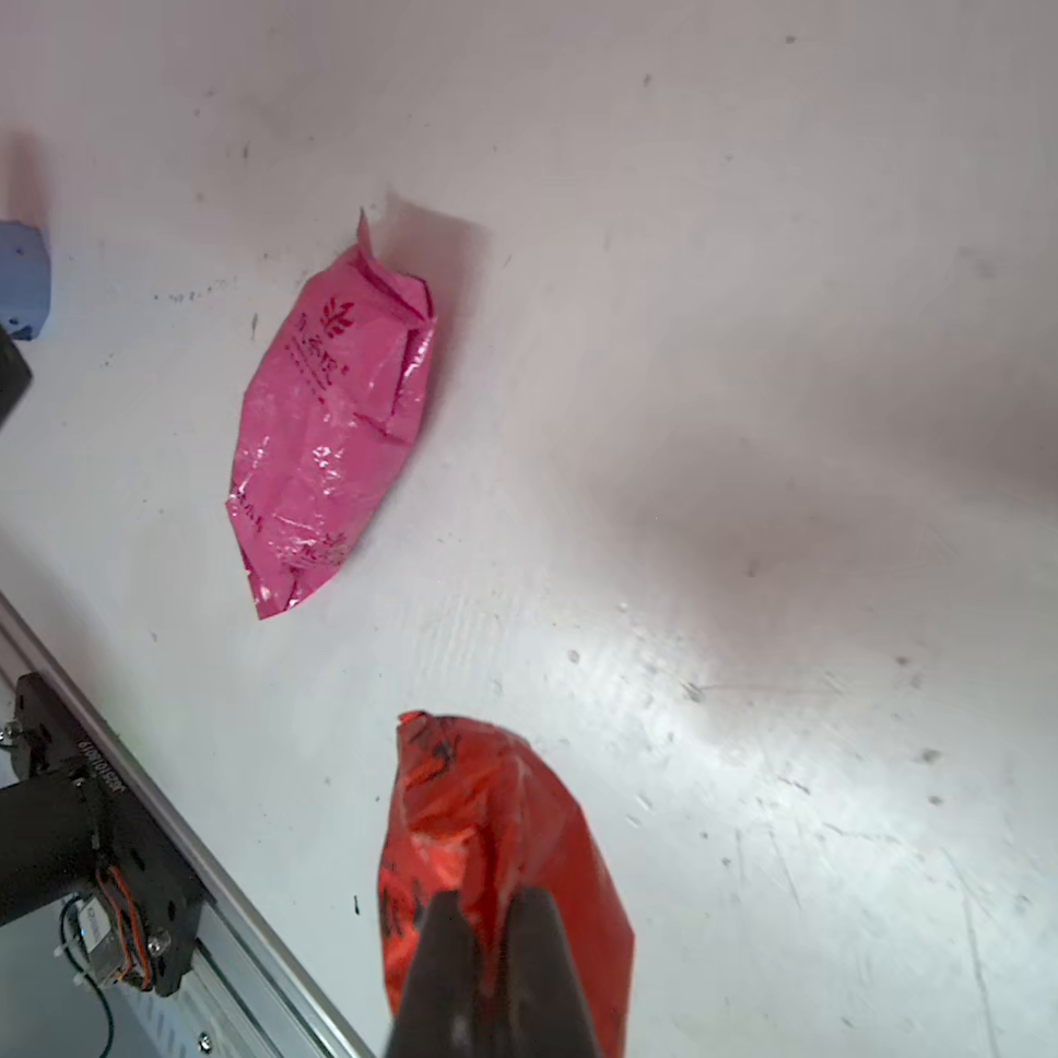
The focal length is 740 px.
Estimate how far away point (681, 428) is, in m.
0.198
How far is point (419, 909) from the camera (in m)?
0.097
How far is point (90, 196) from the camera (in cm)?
37.2
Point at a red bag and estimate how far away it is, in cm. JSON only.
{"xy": [486, 823], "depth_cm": 9.6}
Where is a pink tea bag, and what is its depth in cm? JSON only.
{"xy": [333, 399], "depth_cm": 23.4}
